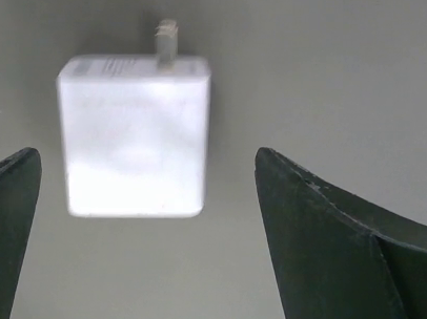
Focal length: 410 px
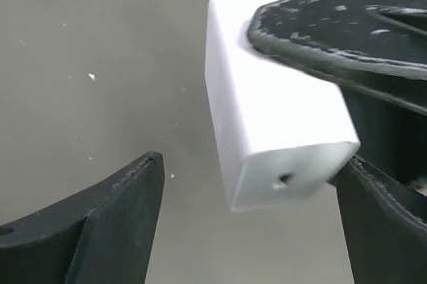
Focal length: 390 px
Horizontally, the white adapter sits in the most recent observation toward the right.
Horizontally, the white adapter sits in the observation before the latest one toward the left.
